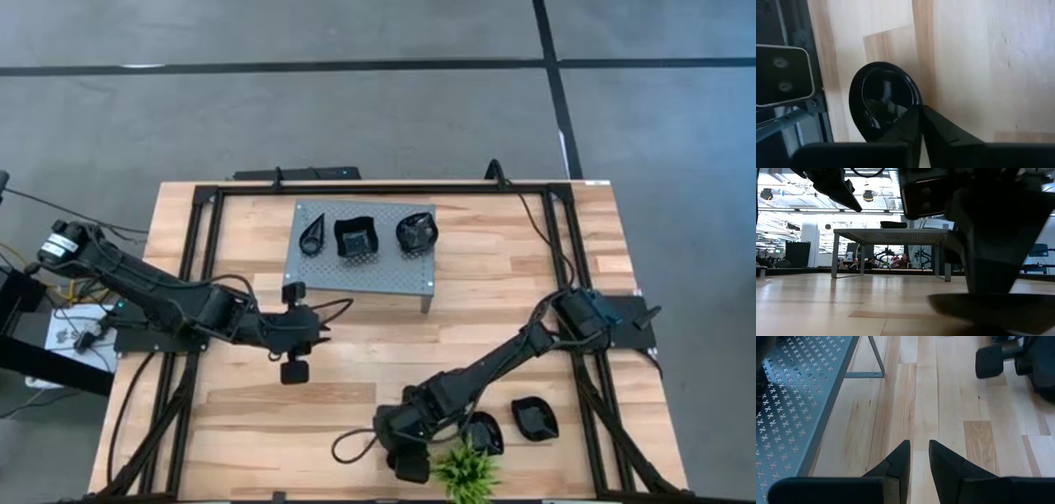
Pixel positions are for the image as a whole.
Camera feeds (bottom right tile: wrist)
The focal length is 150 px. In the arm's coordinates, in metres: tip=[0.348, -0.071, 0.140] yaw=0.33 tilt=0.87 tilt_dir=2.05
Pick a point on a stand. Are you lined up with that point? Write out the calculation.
Stand: pixel (798, 396)
Going straight down, the gripper lands at: (929, 478)
Offset right in the picture ≈ -0.129 m
Offset up in the picture ≈ 0.064 m
Picture right, in the arm's axes = (cos(yaw), sin(yaw)) = (cos(0.33), sin(0.33)) = (0.946, 0.324)
Picture up, in the arm's axes = (-sin(yaw), cos(yaw)) = (-0.324, 0.946)
Move = offset right × picture right + offset up × picture up = -0.129 × (0.946, 0.324) + 0.064 × (-0.324, 0.946) = (-0.143, 0.019) m
New position = tip + move = (0.348, -0.071) + (-0.143, 0.019) = (0.205, -0.052) m
Length of the move = √((-0.143)² + 0.019²) = 0.144 m
Lined up (within 0.02 m)? 0.144 ≥ 0.02, so no
